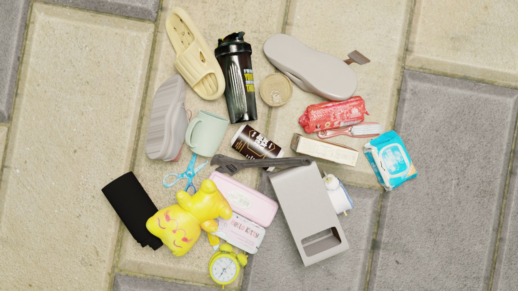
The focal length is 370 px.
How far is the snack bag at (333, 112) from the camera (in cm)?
95.3
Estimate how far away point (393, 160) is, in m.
0.934
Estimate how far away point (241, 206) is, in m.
0.938
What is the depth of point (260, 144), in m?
0.916
